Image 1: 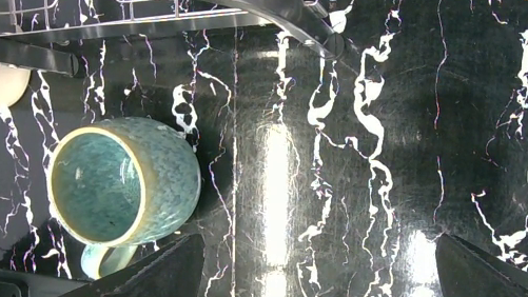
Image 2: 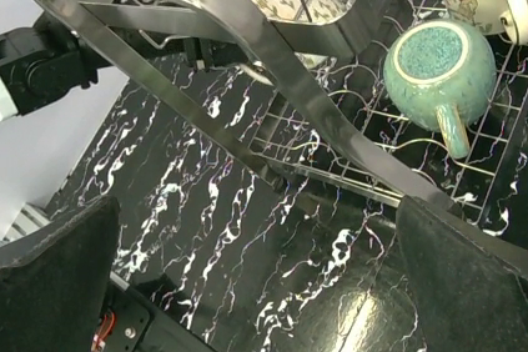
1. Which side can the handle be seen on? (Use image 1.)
left
